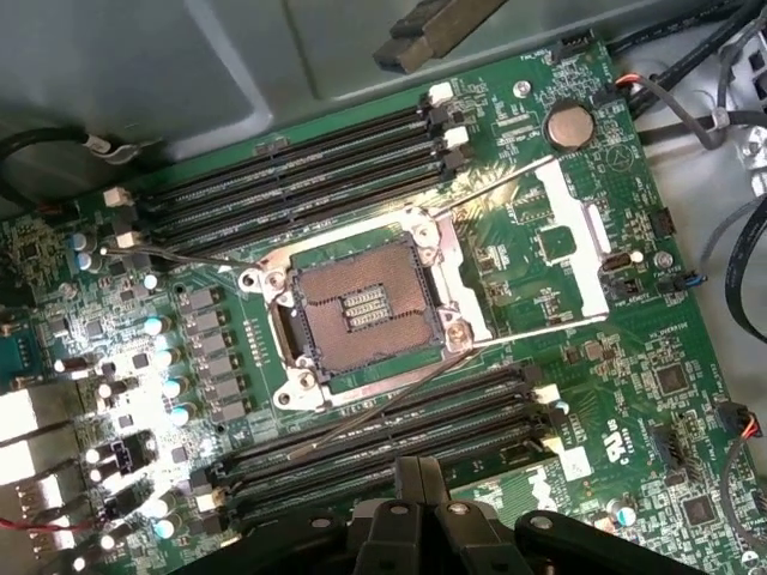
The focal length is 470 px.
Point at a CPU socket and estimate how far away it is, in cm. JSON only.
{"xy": [368, 306], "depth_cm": 21.3}
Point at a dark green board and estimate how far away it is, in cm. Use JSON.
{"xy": [653, 332], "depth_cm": 21.1}
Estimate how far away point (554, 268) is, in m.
0.213
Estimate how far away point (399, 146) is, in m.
0.214
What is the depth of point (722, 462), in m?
0.207
